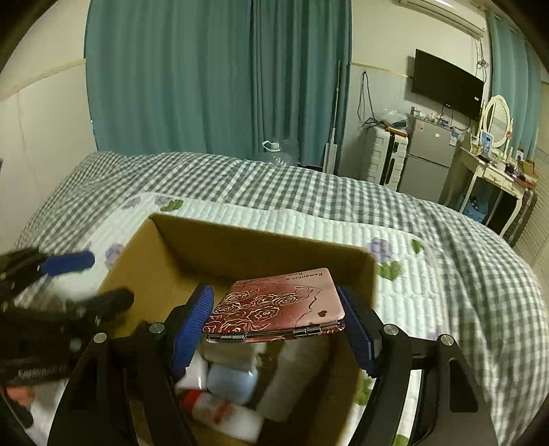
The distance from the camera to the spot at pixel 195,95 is 110.1 centimeters.
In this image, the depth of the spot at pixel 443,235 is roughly 28.4 centimeters.
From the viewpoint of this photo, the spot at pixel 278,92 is 170.8 centimeters away.
